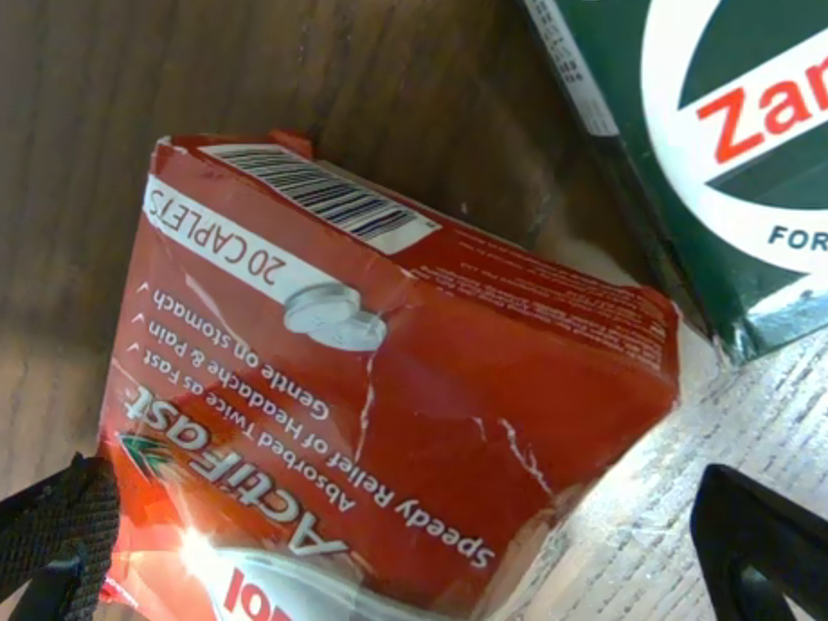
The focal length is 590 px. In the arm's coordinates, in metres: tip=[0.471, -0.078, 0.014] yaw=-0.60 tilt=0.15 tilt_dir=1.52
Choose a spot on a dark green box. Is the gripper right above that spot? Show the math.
Dark green box: at (769, 135)
Going straight down, the gripper lands at: (402, 509)
Gap right in the image: about 0.045 m
Gap up in the image: about 0.059 m
Image right, in the arm's axes = (cos(yaw), sin(yaw)) = (cos(-0.60), sin(-0.60)) = (0.825, -0.565)
Image up, in the arm's axes = (-sin(yaw), cos(yaw)) = (0.565, 0.825)
Move = gap right * image right + gap up * image up = 0.045 * (0.825, -0.565) + 0.059 * (0.565, 0.825) = (0.070, 0.023) m
Target = tip + move = (0.471, -0.078) + (0.070, 0.023) = (0.541, -0.055) m
Length of the move = sqrt(0.070^2 + 0.023^2) = 0.074 m
Lined up (within 0.02 m)? 0.074 >= 0.02, so no
